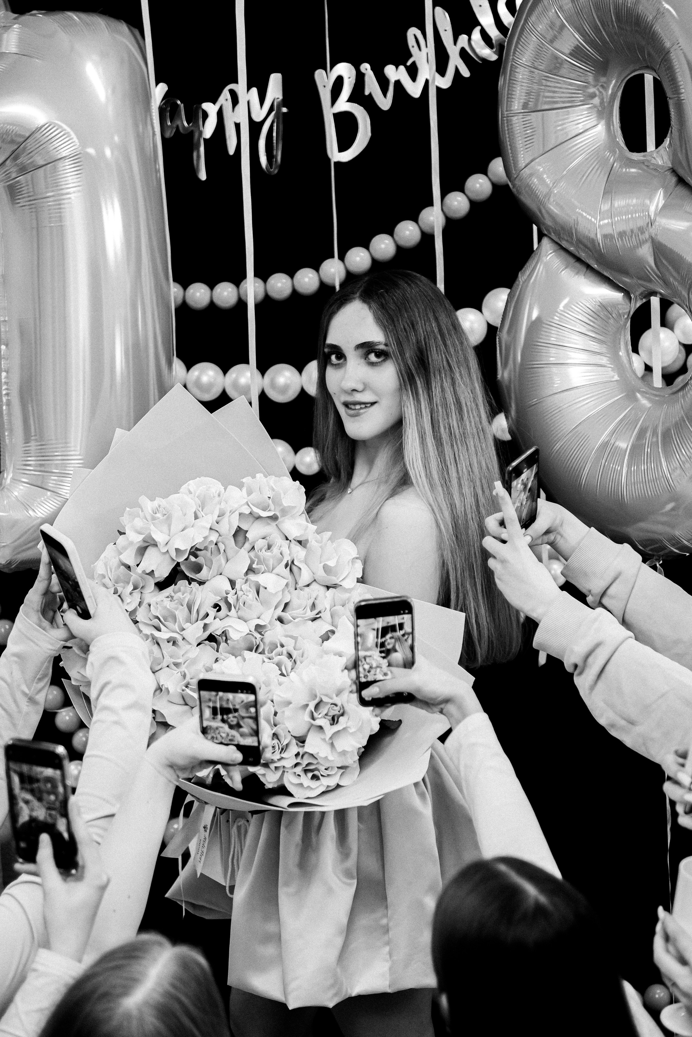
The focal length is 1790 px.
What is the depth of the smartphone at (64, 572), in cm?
231.0
